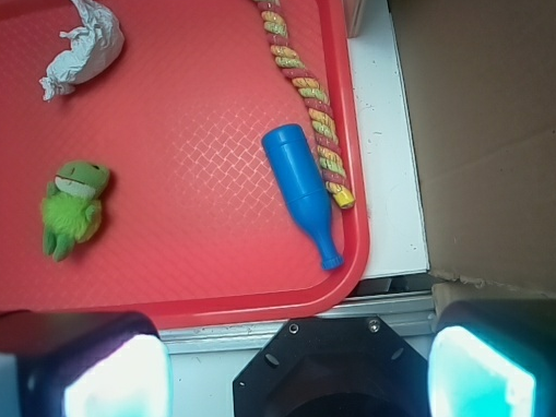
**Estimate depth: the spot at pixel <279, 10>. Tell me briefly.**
Roughly 0.292m from the viewpoint.

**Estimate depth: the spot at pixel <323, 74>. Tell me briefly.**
Roughly 0.295m from the viewpoint.

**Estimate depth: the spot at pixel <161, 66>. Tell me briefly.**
Roughly 0.303m from the viewpoint.

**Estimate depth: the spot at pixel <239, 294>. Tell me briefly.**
Roughly 0.285m from the viewpoint.

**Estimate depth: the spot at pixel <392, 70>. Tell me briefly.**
Roughly 0.297m from the viewpoint.

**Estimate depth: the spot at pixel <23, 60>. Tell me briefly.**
Roughly 0.310m from the viewpoint.

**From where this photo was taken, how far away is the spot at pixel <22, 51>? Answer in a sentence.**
It's about 0.311m away.

